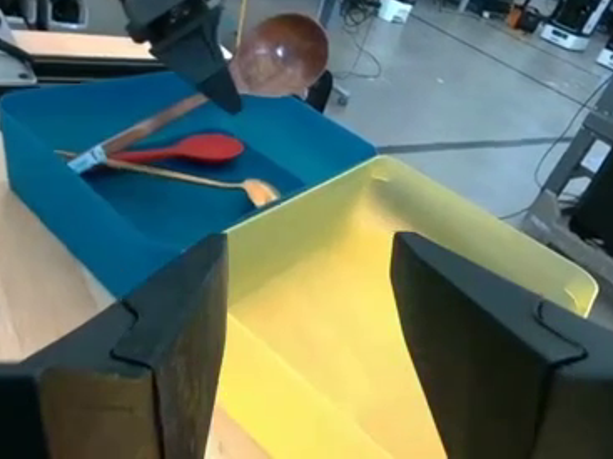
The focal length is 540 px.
- To make the brown spoon located at (x=278, y=64)'s bounding box enclose the handle located at (x=114, y=164) as well, do you extend it on the right or left side?
(A) right (B) left
- B
- If the photo is revealed on screen with a downward wipe, which of the brown spoon located at (x=278, y=64) or the handle located at (x=114, y=164) shows up first?
(A) the brown spoon (B) the handle
- A
- Moving from the handle located at (x=114, y=164) to the brown spoon located at (x=278, y=64), does the horizontal pixel coordinate increase?
(A) no (B) yes
- B
